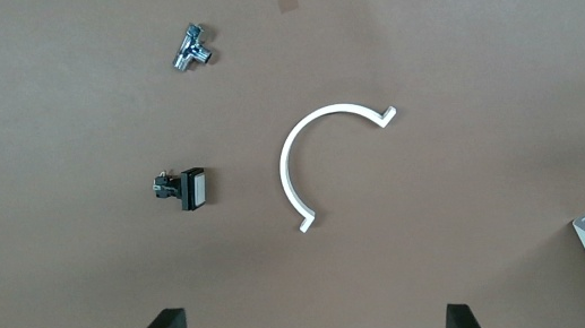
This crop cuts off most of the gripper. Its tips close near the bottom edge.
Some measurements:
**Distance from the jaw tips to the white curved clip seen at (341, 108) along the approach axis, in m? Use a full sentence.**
In the pointing direction, the distance still to close between the jaws and the white curved clip seen at (341, 108) is 0.404 meters.

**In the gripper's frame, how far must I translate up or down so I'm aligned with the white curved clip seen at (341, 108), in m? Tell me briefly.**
Shift 0.080 meters up.

